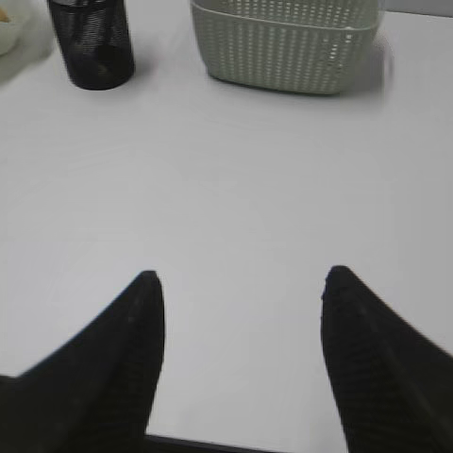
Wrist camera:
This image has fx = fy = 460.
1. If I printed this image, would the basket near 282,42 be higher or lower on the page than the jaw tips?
The basket near 282,42 is higher in the image.
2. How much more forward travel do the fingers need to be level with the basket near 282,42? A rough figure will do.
0.39 meters ahead.
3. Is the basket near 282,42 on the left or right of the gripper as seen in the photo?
Right!
